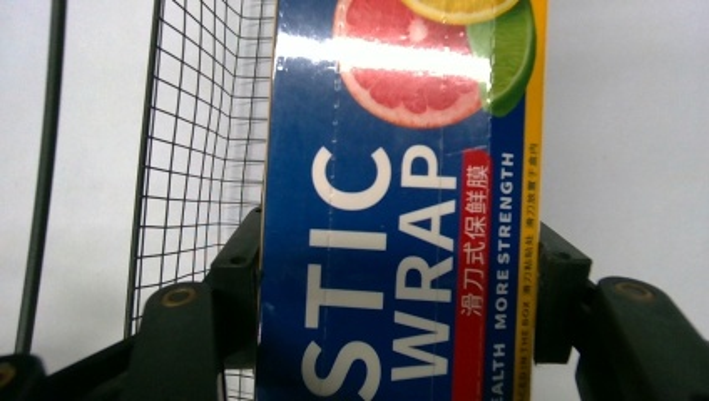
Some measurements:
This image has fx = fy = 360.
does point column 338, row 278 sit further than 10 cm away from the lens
No.
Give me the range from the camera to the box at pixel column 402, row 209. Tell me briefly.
Estimated at 5.8 cm.
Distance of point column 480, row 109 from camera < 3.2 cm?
No.
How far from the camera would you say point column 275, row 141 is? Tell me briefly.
Roughly 5.8 cm from the viewpoint.
